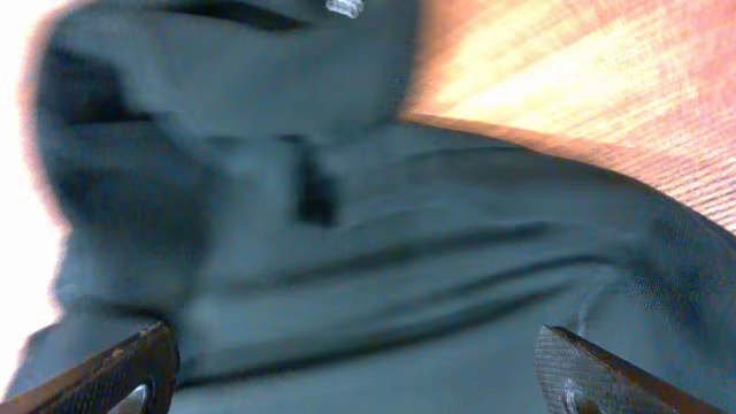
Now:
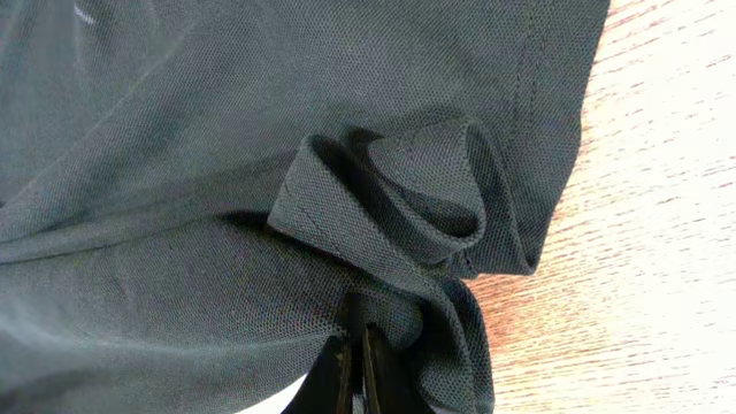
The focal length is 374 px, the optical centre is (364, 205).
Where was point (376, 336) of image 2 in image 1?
on the gripper
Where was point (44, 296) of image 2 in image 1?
out of view
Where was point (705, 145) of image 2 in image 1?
out of view
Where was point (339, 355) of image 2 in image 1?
on the gripper
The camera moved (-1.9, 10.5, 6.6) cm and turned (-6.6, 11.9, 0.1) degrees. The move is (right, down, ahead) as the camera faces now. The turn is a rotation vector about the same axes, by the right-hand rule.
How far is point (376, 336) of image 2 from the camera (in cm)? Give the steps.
Same point in image 1: it moves with the camera, so can't triangulate
Depth by eye ≈ 8.2 cm
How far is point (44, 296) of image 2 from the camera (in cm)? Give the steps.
Same point in image 1: out of view, so can't triangulate
Depth by eye ≈ 17.5 cm
